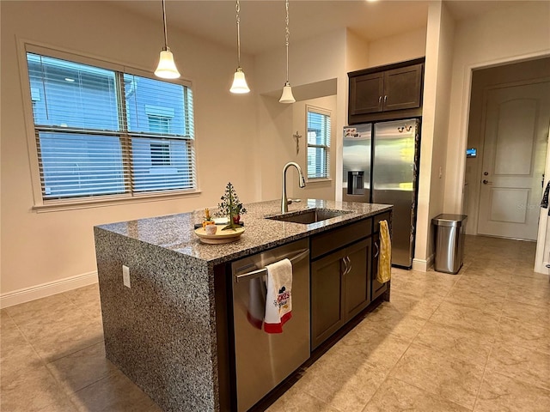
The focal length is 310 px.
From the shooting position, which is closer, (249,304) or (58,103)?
(249,304)

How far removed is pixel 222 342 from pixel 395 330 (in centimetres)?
159

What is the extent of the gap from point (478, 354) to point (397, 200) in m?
1.95

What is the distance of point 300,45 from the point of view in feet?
14.5

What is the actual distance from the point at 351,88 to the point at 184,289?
356 cm

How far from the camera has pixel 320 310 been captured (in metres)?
1.99

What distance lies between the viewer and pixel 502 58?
3572 millimetres

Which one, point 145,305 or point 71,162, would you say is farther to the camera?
point 71,162

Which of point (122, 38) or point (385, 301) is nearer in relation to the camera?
point (385, 301)

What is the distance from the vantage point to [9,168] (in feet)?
9.25

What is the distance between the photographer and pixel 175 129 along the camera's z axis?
13.4 ft

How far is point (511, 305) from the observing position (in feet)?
9.05

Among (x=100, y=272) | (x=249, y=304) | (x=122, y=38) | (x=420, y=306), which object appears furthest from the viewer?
(x=122, y=38)

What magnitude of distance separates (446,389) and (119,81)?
4051 millimetres

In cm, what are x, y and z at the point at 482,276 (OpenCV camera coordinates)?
(233, 80, 348)

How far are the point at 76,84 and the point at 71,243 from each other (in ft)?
5.40

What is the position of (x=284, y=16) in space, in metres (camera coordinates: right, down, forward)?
(0.12, -2.24, 3.66)

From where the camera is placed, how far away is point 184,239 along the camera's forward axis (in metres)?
1.61

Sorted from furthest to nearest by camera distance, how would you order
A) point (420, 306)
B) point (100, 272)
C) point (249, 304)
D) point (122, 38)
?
point (122, 38) → point (420, 306) → point (100, 272) → point (249, 304)

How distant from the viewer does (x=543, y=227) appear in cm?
341

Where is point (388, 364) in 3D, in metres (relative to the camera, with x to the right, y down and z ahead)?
(0.73, 1.02, 2.00)

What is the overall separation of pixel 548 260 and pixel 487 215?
192cm

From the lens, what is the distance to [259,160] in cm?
518
